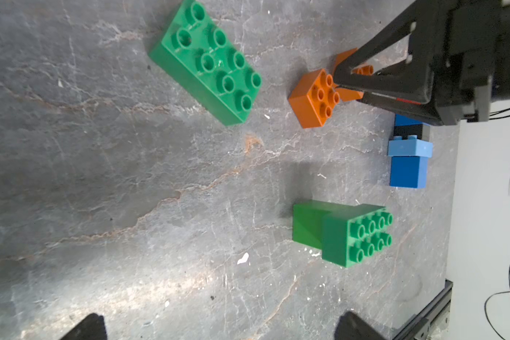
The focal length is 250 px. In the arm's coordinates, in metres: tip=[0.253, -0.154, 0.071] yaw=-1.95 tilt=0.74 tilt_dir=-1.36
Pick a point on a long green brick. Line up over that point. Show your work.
Long green brick: pixel (193, 52)
Where the gripper would land: (154, 267)
Offset right in the picture ~ 0.016 m
Offset up in the picture ~ 0.112 m
Picture right, in the arm's axes = (cos(yaw), sin(yaw)) = (cos(-1.95), sin(-1.95)) = (-0.370, -0.929)
Picture up, in the arm's axes = (-sin(yaw), cos(yaw)) = (0.929, -0.370)
Move = offset right * picture right + offset up * picture up = 0.016 * (-0.370, -0.929) + 0.112 * (0.929, -0.370) = (0.098, -0.056) m
New position = tip + move = (0.253, -0.154) + (0.098, -0.056) = (0.351, -0.210) m
Distance to move = sqrt(0.098**2 + (-0.056)**2) = 0.113 m
Lined up before the move (within 0.02 m)? 0.113 >= 0.02, so no
